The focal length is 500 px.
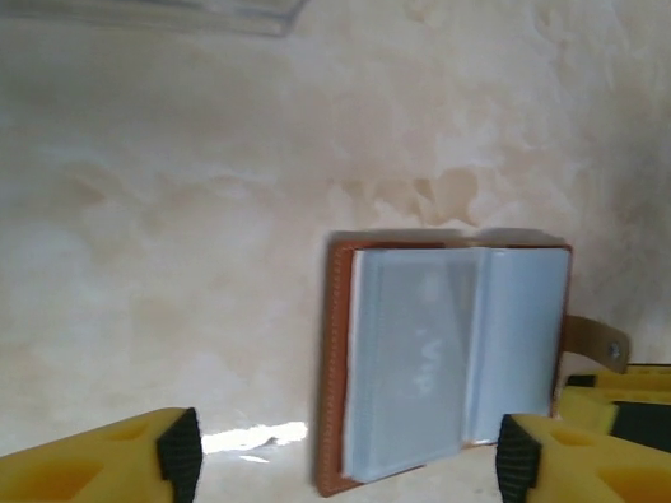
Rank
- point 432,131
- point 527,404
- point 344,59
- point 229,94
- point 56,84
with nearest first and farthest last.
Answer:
point 56,84
point 229,94
point 344,59
point 432,131
point 527,404

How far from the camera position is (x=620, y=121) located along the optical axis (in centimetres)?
29.7

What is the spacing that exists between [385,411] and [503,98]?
0.507 feet

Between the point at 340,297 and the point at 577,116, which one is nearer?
the point at 340,297

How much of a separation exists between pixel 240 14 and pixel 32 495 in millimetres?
146

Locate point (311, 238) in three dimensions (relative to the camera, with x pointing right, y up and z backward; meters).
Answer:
(-0.009, 0.005, -0.189)

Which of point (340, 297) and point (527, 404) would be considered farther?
point (527, 404)

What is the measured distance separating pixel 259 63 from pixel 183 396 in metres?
0.115

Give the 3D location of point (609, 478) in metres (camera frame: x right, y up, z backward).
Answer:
(0.038, -0.032, -0.069)

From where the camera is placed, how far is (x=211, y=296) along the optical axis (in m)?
0.170

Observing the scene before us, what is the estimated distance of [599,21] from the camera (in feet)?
0.893

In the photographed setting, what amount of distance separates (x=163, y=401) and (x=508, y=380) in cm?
16.4

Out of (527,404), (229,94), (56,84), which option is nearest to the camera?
(56,84)

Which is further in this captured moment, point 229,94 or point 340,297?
point 340,297

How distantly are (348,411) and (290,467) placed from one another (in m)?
0.031

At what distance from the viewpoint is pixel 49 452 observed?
0.241 feet

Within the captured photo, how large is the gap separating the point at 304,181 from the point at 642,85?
0.248 meters

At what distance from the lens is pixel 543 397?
26.6cm

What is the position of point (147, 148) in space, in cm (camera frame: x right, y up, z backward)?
(-5.7, 3.1, -15.3)

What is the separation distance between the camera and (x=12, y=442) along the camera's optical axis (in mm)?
143

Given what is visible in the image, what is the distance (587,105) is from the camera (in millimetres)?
276

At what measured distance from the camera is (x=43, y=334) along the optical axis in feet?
0.472

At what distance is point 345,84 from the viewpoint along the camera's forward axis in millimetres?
189
